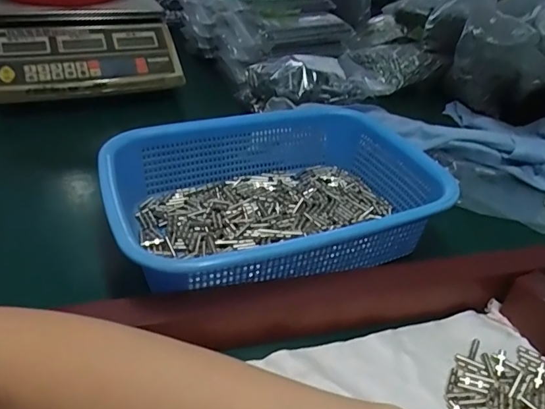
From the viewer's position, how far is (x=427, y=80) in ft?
2.35

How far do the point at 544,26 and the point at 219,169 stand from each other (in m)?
0.58

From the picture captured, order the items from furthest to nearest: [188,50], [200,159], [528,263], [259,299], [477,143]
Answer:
1. [188,50]
2. [477,143]
3. [200,159]
4. [528,263]
5. [259,299]

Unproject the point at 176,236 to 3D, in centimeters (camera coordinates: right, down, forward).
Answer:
(-8.7, 2.9, 40.5)

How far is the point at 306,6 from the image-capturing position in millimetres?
734

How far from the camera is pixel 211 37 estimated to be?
74.2cm

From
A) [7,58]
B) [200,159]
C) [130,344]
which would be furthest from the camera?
[7,58]

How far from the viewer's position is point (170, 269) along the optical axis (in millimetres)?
285

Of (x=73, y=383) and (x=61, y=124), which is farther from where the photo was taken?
(x=61, y=124)

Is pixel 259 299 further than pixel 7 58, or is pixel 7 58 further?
pixel 7 58

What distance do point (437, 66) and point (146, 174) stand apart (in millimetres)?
515

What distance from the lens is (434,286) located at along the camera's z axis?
354 mm

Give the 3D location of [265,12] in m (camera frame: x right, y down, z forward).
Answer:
(-0.012, -0.306, 0.712)

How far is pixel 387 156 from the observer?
50.1 centimetres

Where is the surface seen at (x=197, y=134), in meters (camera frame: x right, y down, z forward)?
(-0.077, -0.071, 0.455)

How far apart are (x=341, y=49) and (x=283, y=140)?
300mm

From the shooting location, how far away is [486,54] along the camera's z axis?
0.66 metres

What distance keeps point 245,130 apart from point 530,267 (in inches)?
11.50

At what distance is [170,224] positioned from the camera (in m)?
0.42

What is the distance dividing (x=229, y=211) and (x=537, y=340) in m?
0.28

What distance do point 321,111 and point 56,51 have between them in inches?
15.20

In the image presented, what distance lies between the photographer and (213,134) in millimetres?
460

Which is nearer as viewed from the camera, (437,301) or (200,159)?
(437,301)
